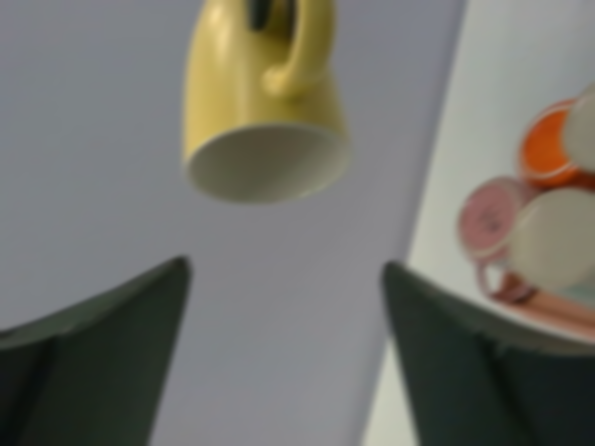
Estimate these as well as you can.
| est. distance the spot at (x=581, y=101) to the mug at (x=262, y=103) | 0.26 meters |
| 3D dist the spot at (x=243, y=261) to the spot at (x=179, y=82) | 0.29 meters |
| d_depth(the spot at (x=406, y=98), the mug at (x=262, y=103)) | 0.54 meters |
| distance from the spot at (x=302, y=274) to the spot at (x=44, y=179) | 0.41 meters |
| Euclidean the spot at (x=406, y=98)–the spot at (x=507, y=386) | 0.70 meters |
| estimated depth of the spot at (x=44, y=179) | 0.50 meters |
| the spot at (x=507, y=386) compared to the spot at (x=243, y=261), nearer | the spot at (x=507, y=386) |
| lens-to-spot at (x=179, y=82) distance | 0.55 meters |
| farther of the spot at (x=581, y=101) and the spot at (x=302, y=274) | the spot at (x=302, y=274) |
